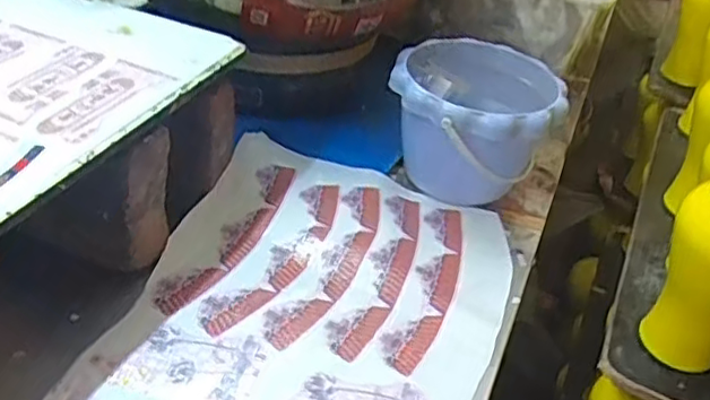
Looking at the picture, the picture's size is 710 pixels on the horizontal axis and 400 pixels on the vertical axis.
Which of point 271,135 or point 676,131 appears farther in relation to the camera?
point 676,131

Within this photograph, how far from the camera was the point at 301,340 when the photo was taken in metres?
0.513

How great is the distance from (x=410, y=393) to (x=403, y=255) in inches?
5.48

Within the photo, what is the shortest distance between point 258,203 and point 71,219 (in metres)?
0.156

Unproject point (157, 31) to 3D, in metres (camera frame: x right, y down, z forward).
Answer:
(-0.161, -0.138, 0.579)

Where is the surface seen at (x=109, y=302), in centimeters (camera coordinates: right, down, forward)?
(-18.1, 7.5, 52.2)

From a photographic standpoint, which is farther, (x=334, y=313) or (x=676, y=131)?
(x=676, y=131)

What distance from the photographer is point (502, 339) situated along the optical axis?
54.3cm

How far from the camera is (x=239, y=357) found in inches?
19.37

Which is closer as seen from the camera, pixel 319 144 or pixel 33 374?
pixel 33 374

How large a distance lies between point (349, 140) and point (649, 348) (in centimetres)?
35.5

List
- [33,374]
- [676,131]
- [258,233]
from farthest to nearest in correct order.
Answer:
1. [676,131]
2. [258,233]
3. [33,374]

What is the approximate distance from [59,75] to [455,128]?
0.308 metres

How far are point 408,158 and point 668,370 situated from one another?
0.994ft

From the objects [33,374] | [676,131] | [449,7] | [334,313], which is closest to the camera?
[33,374]

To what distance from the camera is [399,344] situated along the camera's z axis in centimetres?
52.3

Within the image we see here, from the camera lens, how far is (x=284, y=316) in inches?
20.87

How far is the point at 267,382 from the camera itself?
47.8 centimetres

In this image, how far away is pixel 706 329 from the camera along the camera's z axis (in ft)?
1.949

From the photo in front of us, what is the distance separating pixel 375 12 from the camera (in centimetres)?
64.7

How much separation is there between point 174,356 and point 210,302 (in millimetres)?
57

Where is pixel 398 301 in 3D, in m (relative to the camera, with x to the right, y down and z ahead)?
(0.034, 0.079, 0.556)

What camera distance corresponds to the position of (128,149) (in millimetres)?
478
